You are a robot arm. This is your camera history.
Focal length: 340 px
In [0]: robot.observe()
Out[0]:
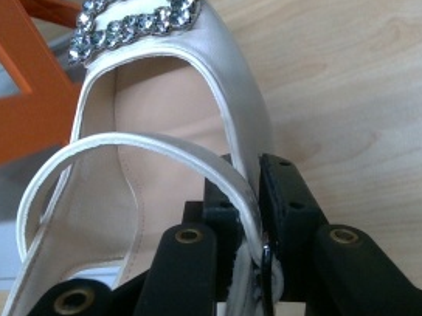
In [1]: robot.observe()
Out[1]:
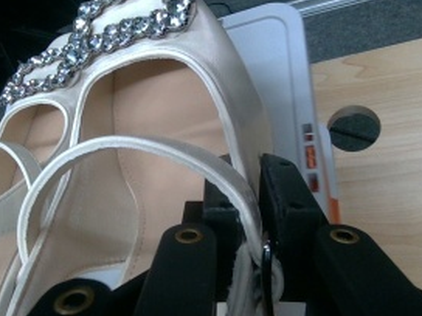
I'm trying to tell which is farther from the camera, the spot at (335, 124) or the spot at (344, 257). I think the spot at (335, 124).
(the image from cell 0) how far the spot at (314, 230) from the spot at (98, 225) Roughly 11.6 cm.
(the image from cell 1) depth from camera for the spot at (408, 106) That's 31.9 cm.
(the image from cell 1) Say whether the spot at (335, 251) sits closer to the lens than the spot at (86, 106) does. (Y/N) Y
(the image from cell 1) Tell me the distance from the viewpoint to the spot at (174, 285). Around 5.8 cm.
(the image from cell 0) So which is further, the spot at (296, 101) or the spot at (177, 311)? The spot at (296, 101) is deeper.
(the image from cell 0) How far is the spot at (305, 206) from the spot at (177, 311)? I get 3.9 cm.
